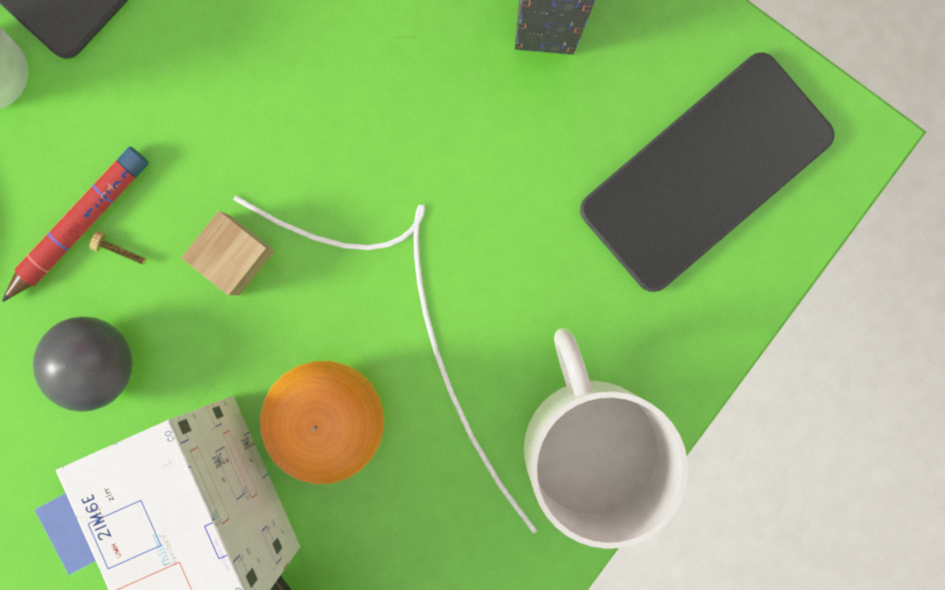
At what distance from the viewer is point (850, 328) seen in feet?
5.052

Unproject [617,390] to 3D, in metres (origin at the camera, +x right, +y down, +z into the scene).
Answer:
(0.080, 0.053, 0.701)

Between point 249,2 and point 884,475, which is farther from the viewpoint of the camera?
point 884,475

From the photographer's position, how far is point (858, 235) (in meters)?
1.541

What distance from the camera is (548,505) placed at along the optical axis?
706mm

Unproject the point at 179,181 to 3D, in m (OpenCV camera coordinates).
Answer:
(-0.181, -0.070, 0.780)

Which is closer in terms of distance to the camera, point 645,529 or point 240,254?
point 645,529

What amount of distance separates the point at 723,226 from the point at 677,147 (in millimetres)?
56

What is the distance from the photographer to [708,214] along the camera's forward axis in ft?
2.530

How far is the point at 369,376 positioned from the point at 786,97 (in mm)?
307

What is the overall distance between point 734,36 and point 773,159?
8.0cm

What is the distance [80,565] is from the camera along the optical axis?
2.411ft

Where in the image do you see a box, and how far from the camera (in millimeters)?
[183, 507], 613 millimeters

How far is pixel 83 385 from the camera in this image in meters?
0.725

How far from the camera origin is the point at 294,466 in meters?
0.721

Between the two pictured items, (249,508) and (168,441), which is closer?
(168,441)

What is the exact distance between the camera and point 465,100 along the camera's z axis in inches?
30.70

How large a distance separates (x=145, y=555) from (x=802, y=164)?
445 mm
